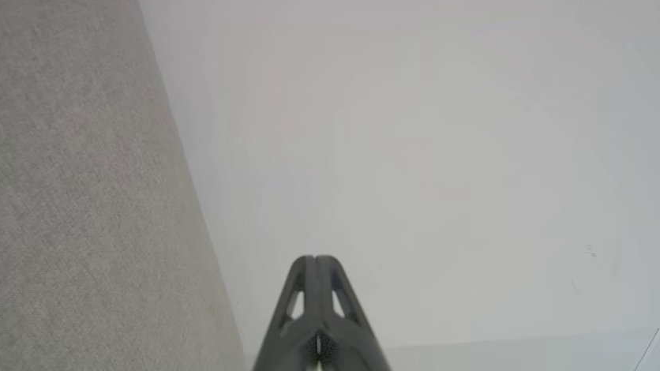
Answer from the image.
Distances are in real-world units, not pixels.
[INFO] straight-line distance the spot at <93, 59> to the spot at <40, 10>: 5cm
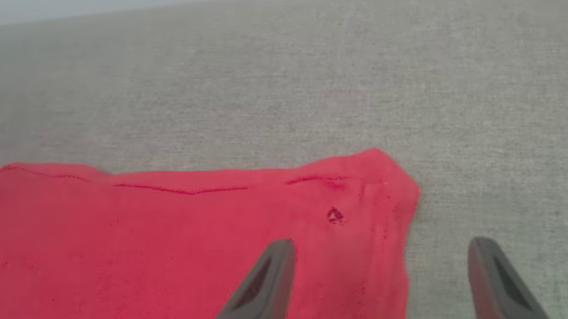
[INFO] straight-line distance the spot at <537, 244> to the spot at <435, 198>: 4cm
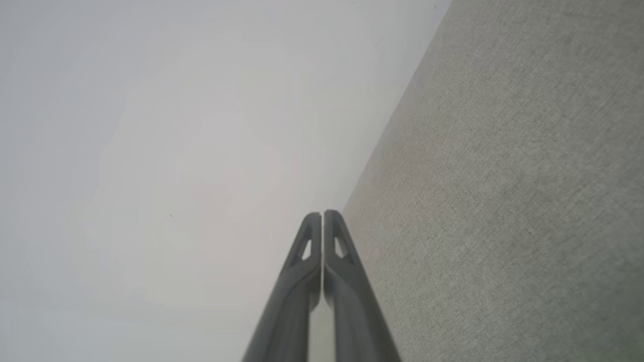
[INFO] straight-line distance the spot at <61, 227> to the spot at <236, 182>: 40cm
